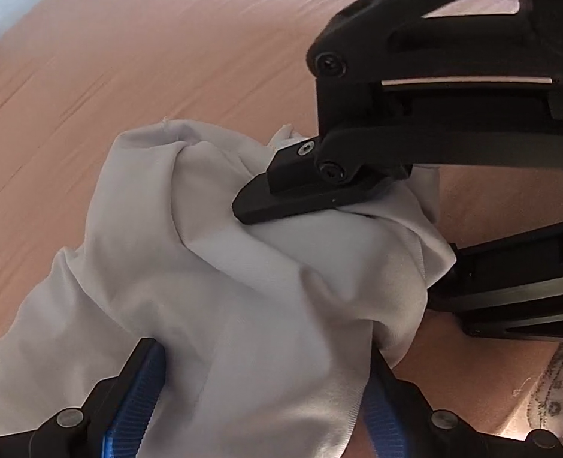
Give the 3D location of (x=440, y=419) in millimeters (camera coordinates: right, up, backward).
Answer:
(38, -43, -73)

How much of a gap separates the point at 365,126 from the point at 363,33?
0.02m

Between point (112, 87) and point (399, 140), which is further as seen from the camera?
point (112, 87)

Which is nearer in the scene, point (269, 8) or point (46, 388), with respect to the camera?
point (46, 388)

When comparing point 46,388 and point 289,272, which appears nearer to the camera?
point 289,272

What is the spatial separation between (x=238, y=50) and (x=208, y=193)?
14.9cm

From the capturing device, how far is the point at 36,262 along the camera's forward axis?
19.4 cm

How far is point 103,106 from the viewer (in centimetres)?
25.4

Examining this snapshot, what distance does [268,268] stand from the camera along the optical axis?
10.5 centimetres

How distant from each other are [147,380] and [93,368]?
1.90 inches

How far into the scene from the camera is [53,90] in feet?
1.05

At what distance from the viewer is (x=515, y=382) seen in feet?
0.32

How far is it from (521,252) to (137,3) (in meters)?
0.46

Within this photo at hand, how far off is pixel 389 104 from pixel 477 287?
0.06 meters

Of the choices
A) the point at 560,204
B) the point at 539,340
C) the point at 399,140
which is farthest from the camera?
the point at 560,204

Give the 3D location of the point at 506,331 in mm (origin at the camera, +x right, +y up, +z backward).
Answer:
(73, -32, -101)

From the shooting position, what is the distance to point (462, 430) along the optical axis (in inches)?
2.64

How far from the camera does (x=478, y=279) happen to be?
0.339 feet

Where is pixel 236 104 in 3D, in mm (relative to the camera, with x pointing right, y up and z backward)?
(-24, 70, -200)

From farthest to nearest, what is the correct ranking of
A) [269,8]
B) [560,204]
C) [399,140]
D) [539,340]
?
[269,8], [560,204], [539,340], [399,140]

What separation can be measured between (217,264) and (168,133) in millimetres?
67

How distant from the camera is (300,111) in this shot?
18.2 centimetres

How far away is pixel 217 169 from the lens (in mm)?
131
